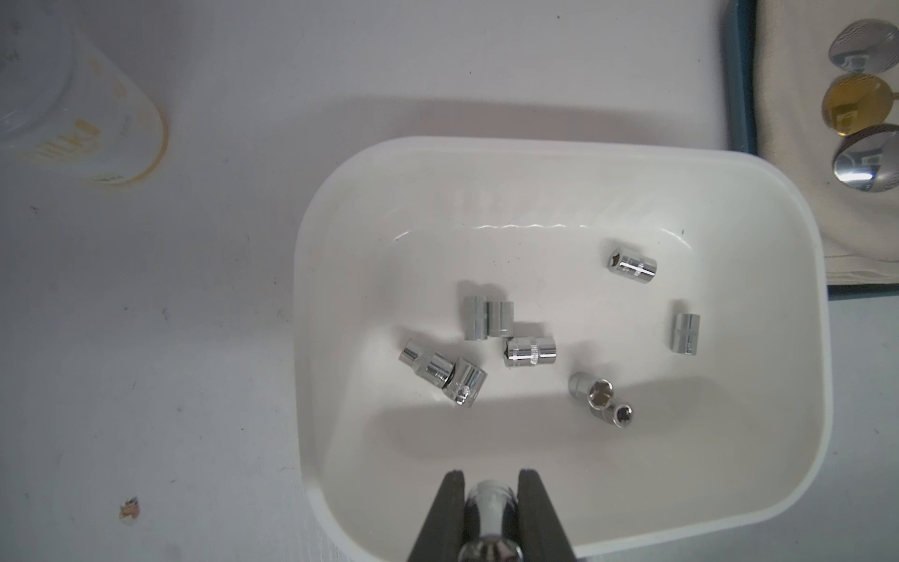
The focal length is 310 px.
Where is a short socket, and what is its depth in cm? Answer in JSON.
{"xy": [629, 264], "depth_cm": 20.5}
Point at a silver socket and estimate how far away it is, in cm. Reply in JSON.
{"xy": [501, 309], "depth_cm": 19.1}
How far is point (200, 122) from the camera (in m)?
0.18
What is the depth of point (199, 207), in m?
0.18
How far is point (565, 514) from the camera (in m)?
0.15
